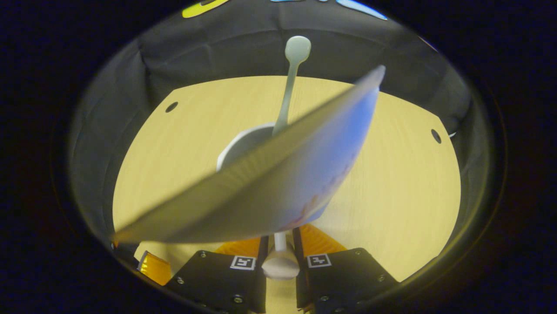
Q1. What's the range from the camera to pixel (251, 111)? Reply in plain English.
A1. The camera sees pixel (251, 111) at a depth of 10.3 in.

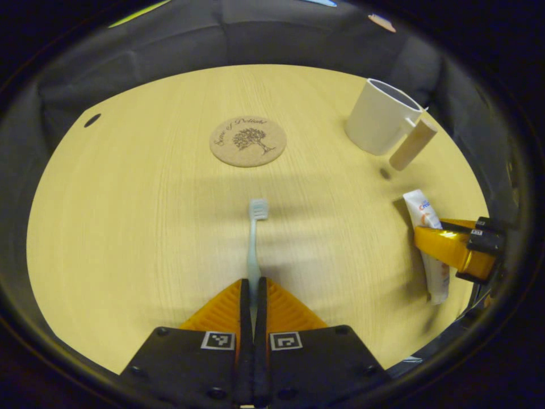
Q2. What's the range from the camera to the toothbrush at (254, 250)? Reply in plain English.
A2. The camera sees the toothbrush at (254, 250) at a depth of 6.7 in.

